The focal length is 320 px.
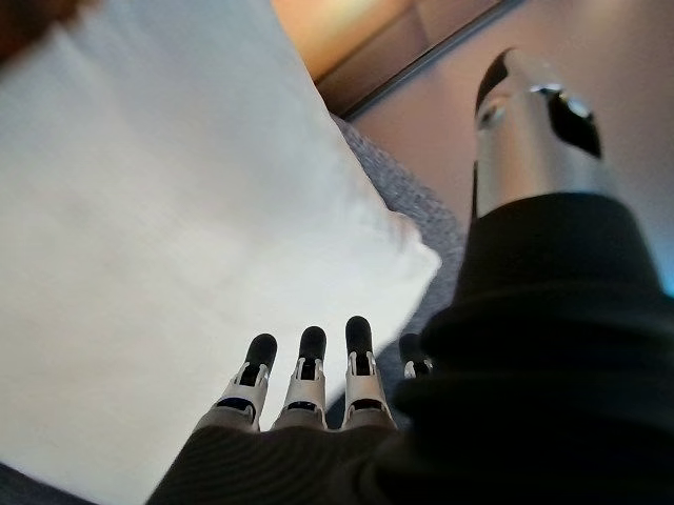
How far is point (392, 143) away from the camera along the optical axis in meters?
0.827

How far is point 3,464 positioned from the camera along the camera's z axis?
23.5cm

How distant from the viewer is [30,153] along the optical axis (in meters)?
0.185
